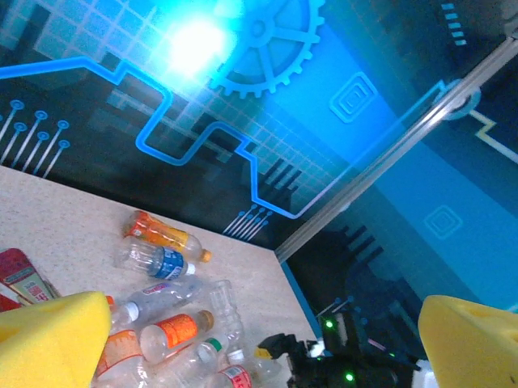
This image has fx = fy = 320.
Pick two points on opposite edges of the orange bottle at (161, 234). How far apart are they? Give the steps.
Actual size ≈ 20.5 cm
Edges: (128, 221), (210, 254)
Apparent size = √((210 − 128)² + (254 − 221)²) = 88 px
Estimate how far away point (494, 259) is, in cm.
74.0
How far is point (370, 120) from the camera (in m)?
0.88
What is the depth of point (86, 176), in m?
0.68
